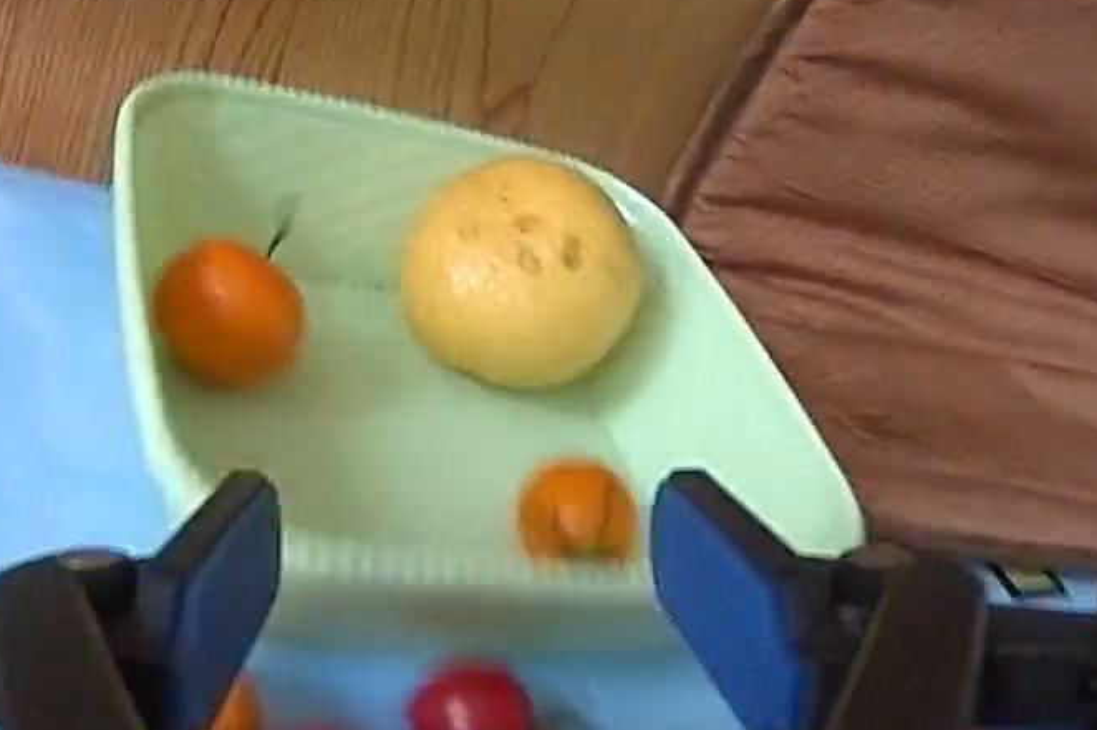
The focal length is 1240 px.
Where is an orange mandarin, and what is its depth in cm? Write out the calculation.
Location: (227, 310)
Opposite edges: (183, 370), (270, 262)
Size in the image = √((270 - 183)² + (370 - 262)²) = 139 px
Physical size ≈ 3.4 cm
Depth = focal length × physical size / size in the image = 1240 × 3.4 / 139 = 30.3 cm
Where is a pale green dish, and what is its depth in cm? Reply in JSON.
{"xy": [721, 384], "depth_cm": 33.8}
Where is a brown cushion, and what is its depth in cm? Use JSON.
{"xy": [1036, 199], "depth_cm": 49.7}
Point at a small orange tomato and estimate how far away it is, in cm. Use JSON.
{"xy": [575, 509], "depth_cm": 30.6}
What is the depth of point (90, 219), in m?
0.344
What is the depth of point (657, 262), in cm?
37.6
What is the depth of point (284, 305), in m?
0.296
